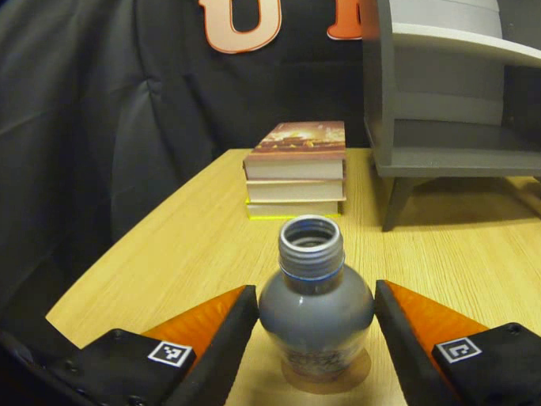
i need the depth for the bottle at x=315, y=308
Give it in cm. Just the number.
11.7
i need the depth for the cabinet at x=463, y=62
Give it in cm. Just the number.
35.0
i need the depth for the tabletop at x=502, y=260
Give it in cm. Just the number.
26.3
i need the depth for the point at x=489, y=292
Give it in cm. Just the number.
22.9
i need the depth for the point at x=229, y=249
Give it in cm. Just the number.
43.0
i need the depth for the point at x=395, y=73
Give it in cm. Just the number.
42.4
